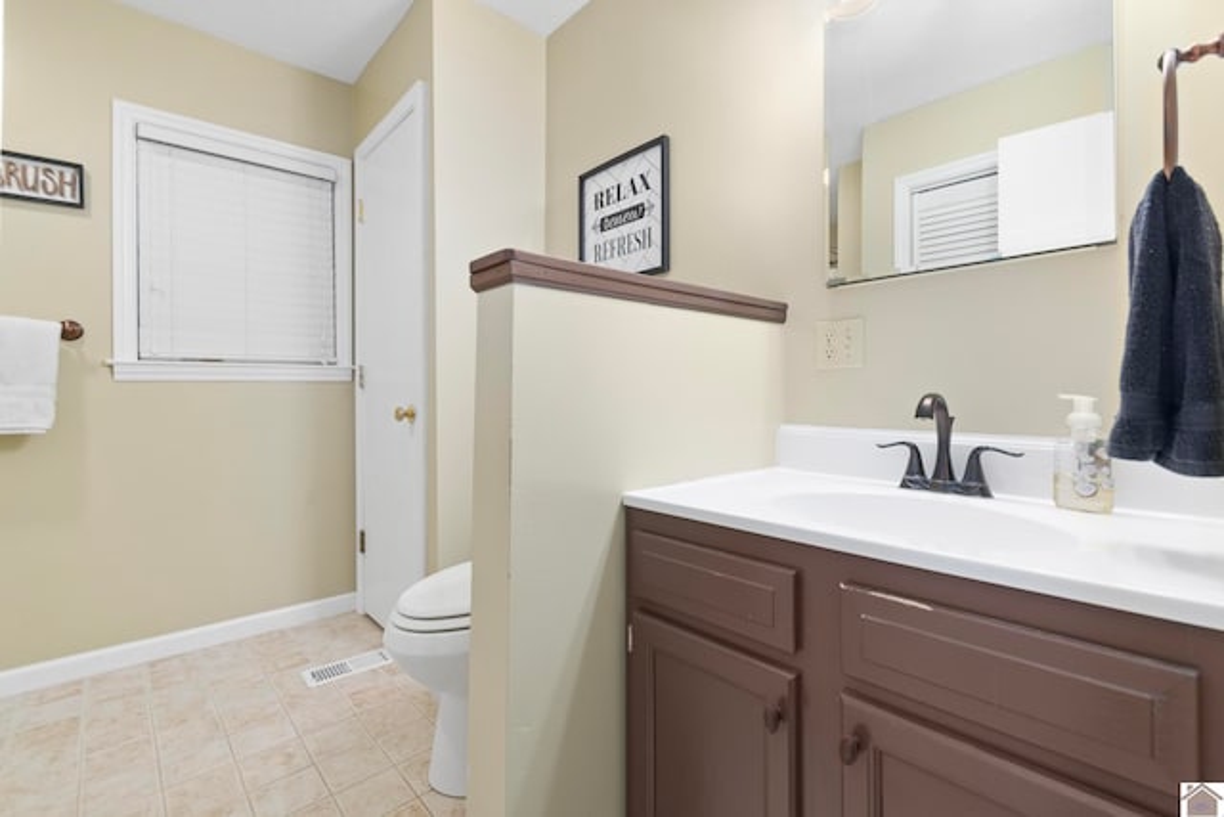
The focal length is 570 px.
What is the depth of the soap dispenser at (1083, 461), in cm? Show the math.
Endpoints: (1084, 395), (1084, 512)
True size: about 20.7 cm
Apparent size = 512 - 395 = 117 px
Distance from the camera = focal length * true size / apparent size = 570 * 20.7 / 117 = 100.8 cm
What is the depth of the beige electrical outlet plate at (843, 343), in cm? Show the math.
Endpoints: (840, 318), (840, 368)
True size: about 12.6 cm
Apparent size = 368 - 318 = 50 px
Distance from the camera = focal length * true size / apparent size = 570 * 12.6 / 50 = 143.6 cm
